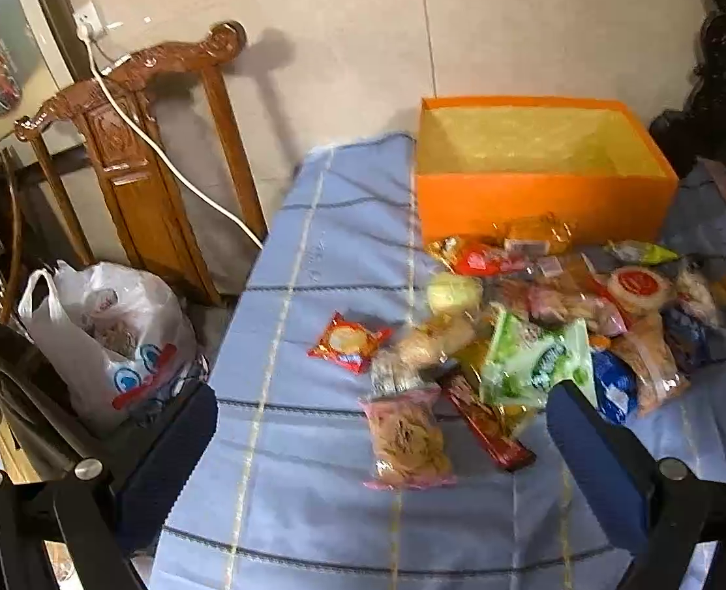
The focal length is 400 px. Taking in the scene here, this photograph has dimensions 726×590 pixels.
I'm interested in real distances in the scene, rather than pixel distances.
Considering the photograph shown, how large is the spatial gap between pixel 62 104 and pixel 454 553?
3.022 feet

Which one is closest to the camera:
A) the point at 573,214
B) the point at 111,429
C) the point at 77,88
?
the point at 573,214

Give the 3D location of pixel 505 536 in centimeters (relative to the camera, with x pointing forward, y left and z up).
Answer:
(28.9, -12.1, -21.3)

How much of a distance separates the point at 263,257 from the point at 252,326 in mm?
120

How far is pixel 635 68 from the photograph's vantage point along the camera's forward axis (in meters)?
0.473

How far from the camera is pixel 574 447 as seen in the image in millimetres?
87

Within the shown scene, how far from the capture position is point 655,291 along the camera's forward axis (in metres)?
0.345

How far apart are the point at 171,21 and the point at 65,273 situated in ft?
1.758

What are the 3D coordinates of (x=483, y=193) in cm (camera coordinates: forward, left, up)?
(43.3, -13.6, 11.4)

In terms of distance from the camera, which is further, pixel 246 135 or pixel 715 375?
pixel 246 135

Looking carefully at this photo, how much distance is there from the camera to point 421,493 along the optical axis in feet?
1.097

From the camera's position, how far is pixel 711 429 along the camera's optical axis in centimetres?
28.2

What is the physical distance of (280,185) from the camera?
0.833 meters

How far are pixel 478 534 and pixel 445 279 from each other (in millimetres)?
264

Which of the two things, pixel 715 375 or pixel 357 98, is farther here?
pixel 357 98

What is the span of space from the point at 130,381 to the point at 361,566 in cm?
52.6

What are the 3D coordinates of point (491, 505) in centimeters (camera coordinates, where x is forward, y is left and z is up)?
(31.1, -11.2, -18.9)

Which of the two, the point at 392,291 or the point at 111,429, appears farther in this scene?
the point at 111,429

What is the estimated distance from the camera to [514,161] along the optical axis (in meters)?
0.601

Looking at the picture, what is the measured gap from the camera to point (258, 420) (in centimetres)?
41.3

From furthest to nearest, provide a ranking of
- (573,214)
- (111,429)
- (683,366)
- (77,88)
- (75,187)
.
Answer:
(75,187) > (111,429) > (77,88) > (573,214) > (683,366)

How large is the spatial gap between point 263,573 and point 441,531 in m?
0.171

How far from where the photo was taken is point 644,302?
338 millimetres
